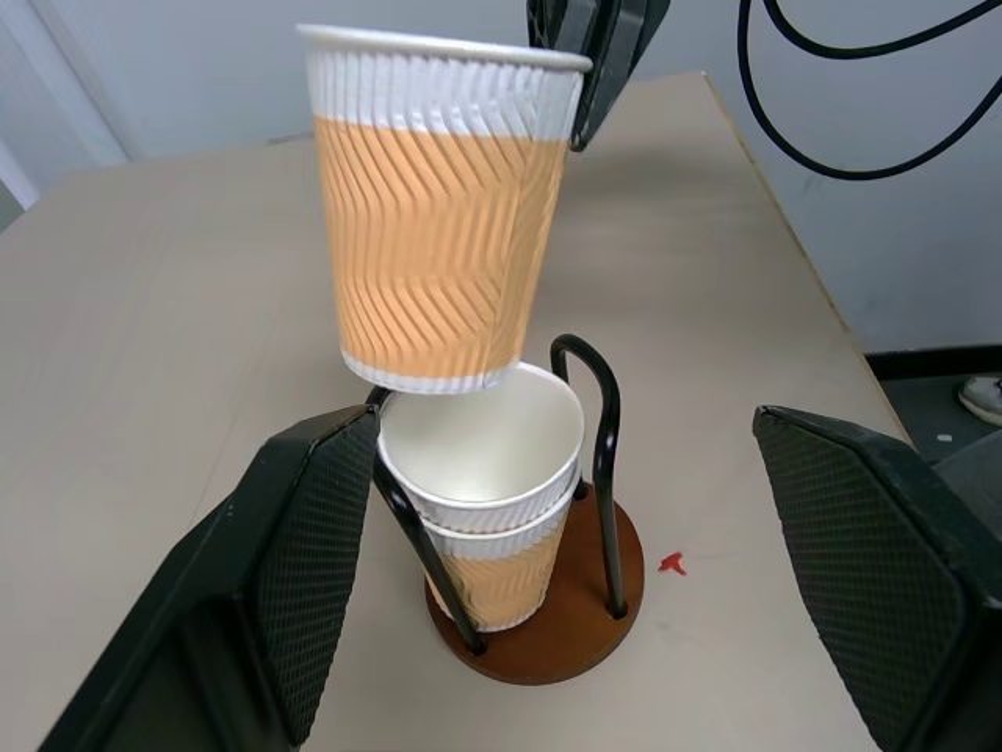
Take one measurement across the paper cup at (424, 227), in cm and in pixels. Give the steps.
Real span ≈ 9.0 cm
Edges: (406, 391), (445, 41)
Span in the image = √((445 − 406)² + (391 − 41)²) = 352 px
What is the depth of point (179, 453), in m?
0.39
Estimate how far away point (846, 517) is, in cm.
7.7
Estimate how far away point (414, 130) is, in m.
0.14
